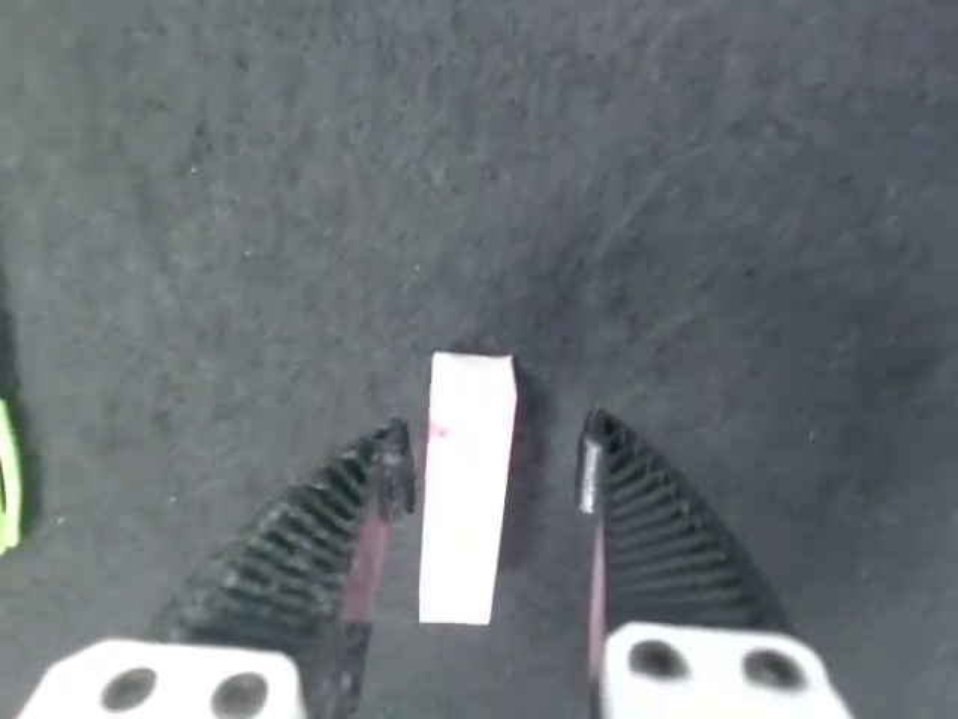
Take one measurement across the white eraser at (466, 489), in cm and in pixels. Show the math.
Physical span ~ 1.5 cm
Edges: (425, 487), (505, 491)
Apparent span = sqrt((505 - 425)**2 + (491 - 487)**2) = 80 px
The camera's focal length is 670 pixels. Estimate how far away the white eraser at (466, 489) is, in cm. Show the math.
Depth = focal length * physical span / apparent span = 670 * 1.5 / 80 = 12.6 cm
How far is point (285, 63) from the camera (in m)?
0.119
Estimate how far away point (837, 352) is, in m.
0.143
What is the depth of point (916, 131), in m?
0.127
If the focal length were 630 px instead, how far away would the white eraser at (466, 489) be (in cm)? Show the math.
Depth = focal length * physical span / apparent span = 630 * 1.5 / 80 = 11.8 cm
